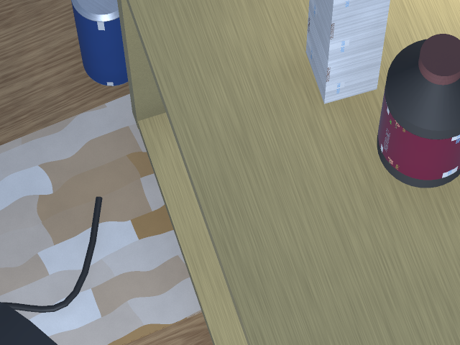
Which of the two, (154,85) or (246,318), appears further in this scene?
(154,85)

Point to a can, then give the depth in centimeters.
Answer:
[100, 40], 159.7 centimeters

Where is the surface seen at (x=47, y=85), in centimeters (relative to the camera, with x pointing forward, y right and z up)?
(168.6, -16.2, 7.6)

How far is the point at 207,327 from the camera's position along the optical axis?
159.8 cm

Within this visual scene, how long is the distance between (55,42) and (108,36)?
4.90 inches

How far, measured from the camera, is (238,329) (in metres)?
1.580

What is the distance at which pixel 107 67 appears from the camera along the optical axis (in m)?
1.645

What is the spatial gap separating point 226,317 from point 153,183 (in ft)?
0.468

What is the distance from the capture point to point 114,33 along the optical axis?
158.8 centimetres

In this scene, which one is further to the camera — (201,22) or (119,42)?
(119,42)

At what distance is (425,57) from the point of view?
1209mm

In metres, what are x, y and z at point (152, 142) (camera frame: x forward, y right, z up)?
(1.645, -0.067, 0.026)

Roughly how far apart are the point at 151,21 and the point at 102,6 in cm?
19.3

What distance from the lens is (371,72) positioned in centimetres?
132.8

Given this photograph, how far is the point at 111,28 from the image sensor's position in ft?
5.178

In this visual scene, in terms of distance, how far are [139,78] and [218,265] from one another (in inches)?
6.70

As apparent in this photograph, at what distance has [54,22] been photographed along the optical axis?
1710 mm

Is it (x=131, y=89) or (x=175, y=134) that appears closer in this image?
(x=175, y=134)
